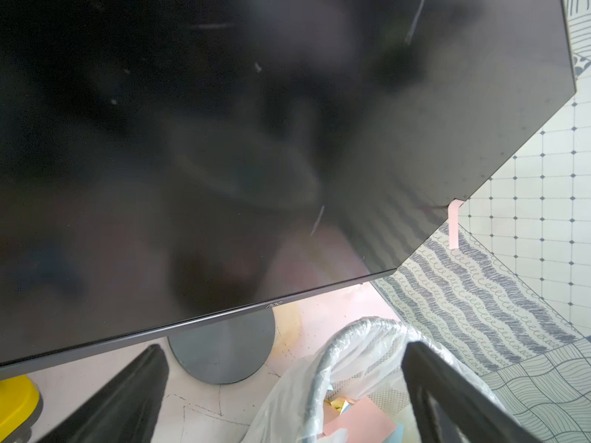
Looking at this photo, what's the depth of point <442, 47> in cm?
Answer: 16.1 centimetres
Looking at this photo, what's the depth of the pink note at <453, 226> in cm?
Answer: 40.9 centimetres
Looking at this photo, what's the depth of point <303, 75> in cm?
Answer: 12.8 centimetres
